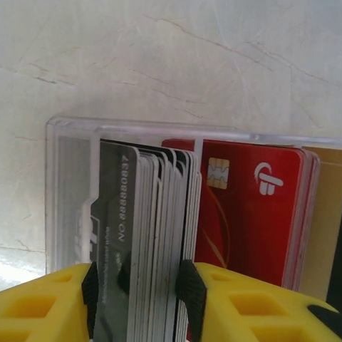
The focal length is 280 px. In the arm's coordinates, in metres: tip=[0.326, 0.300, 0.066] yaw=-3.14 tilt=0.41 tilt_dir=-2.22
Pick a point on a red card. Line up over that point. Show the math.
Red card: pixel (254, 214)
Where the gripper would land: (141, 277)
Offset right in the image ≈ 0.039 m
Offset up in the image ≈ 0.019 m
Image right, in the arm's axes = (cos(yaw), sin(yaw)) = (cos(-3.14), sin(-3.14)) = (-1.000, -0.002)
Image up, in the arm's axes = (-sin(yaw), cos(yaw)) = (0.002, -1.000)
Move = offset right · image right + offset up · image up = 0.039 · (-1.000, -0.002) + 0.019 · (0.002, -1.000) = (-0.039, -0.019) m
New position = tip + move = (0.326, 0.300) + (-0.039, -0.019) = (0.287, 0.281) m
Distance to move = √((-0.039)² + (-0.019)²) = 0.043 m
Lined up to begin with (within 0.02 m)? 0.043 ≥ 0.02, so no
